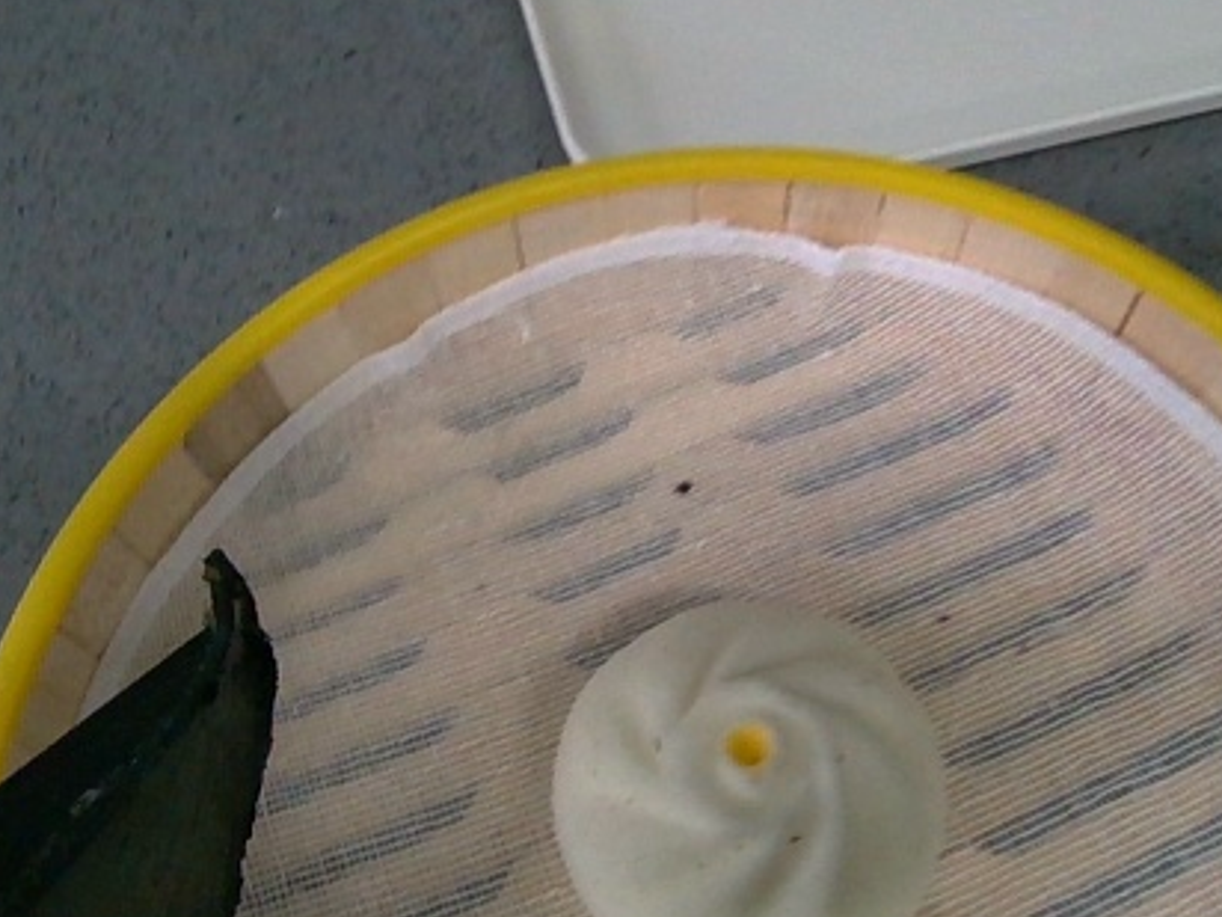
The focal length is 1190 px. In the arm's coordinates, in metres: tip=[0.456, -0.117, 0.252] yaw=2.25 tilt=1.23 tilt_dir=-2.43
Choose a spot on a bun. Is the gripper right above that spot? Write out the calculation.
Bun: pixel (748, 796)
Spot straight below the gripper: (748, 908)
Error right in the image ≈ 0.001 m
Error up in the image ≈ 0.014 m
Image right, in the arm's axes = (cos(yaw), sin(yaw)) = (cos(2.25), sin(2.25)) = (-0.628, 0.778)
Image up, in the arm's axes = (-sin(yaw), cos(yaw)) = (-0.778, -0.628)
Move = error right × image right + error up × image up = 0.001 × (-0.628, 0.778) + 0.014 × (-0.778, -0.628) = (-0.012, -0.008) m
Target = tip + move = (0.456, -0.117) + (-0.012, -0.008) = (0.444, -0.125) m
Distance to move = √((-0.012)² + (-0.008)²) = 0.014 m
Lined up (within 0.02 m)? 0.014 < 0.02, so yes
